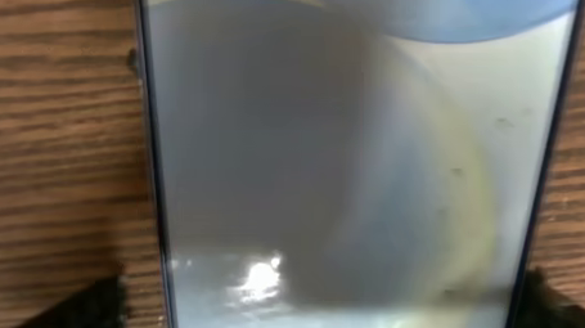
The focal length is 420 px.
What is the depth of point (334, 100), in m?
0.08
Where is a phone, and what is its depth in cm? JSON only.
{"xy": [356, 44], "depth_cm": 7.4}
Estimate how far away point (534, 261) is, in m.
0.10
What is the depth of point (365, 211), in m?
0.08
